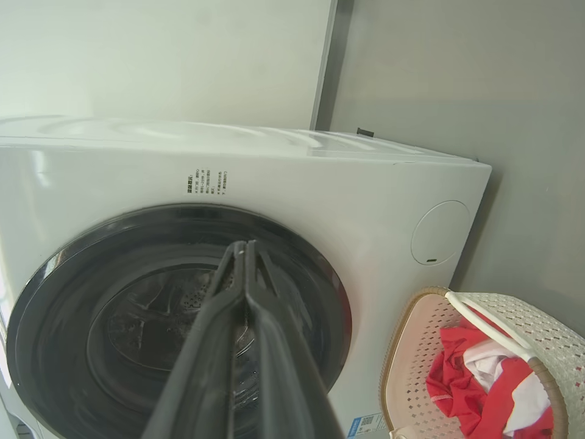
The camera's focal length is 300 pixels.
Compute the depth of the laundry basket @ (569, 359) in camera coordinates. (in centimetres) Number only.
31.0
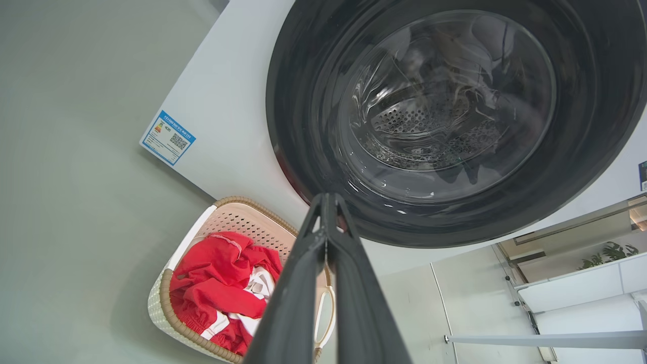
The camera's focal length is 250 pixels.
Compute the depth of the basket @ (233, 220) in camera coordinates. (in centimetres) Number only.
46.8
